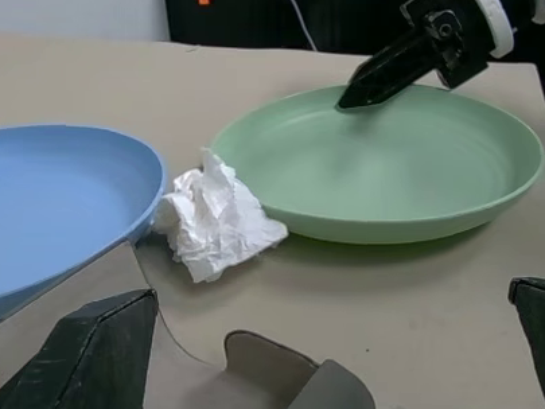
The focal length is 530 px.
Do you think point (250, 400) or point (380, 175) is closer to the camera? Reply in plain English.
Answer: Point (250, 400), I think.
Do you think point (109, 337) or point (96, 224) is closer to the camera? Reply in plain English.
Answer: Point (109, 337), I think.
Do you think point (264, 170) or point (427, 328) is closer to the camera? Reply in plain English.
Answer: Point (427, 328), I think.
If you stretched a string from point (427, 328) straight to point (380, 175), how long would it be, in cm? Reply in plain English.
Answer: approx 14 centimeters
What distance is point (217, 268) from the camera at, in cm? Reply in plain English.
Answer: Approximately 26 centimeters.
